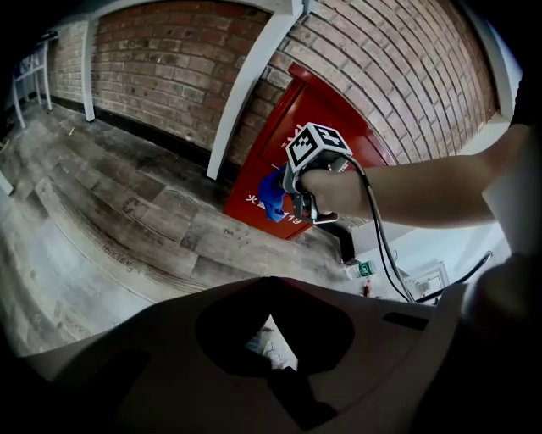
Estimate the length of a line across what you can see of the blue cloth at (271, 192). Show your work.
Real size ≈ 12.4 cm
Edges: (271, 174), (271, 219)
Size in pixels = 219 − 174 = 45 px
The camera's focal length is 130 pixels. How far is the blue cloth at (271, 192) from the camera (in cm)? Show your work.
Depth = focal length × real size / size in pixels = 130 × 12.4 / 45 = 35.8 cm
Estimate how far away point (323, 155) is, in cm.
19.0
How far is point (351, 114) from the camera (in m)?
0.195
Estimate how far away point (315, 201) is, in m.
0.215
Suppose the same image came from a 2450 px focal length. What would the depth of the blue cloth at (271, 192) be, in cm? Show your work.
Depth = focal length × real size / size in pixels = 2450 × 12.4 / 45 = 675.1 cm
